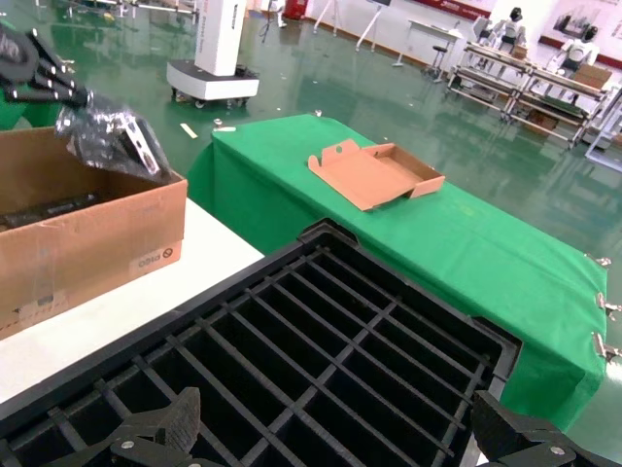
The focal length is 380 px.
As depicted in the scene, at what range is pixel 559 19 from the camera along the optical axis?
18.758ft

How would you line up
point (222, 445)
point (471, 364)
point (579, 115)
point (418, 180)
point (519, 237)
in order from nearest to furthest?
point (222, 445) → point (471, 364) → point (519, 237) → point (418, 180) → point (579, 115)

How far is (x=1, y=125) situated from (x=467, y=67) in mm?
6321

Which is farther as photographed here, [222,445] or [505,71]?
[505,71]

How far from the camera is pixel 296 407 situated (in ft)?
1.261

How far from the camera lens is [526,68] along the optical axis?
17.767ft

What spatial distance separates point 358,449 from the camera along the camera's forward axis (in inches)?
15.52

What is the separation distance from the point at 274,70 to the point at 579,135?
14.622 ft

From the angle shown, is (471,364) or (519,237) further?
(519,237)

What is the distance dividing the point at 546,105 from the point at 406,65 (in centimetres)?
263.9

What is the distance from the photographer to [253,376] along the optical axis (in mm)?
402

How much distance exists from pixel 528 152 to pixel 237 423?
547.9 centimetres

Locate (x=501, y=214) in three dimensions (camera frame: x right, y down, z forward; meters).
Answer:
(0.650, -0.074, 1.304)

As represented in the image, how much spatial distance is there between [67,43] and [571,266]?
4.563 meters

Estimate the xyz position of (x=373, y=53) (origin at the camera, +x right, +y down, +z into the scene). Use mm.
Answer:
(1174, -3540, 7337)

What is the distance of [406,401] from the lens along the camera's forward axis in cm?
44.4

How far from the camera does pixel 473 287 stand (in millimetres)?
916

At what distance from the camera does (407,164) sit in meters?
1.374

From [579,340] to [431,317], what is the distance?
1.907 ft

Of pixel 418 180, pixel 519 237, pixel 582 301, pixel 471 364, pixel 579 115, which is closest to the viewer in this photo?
pixel 471 364

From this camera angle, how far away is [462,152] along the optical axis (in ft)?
13.799

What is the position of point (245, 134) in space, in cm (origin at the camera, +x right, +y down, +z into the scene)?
(-22.1, -33.0, 124.5)
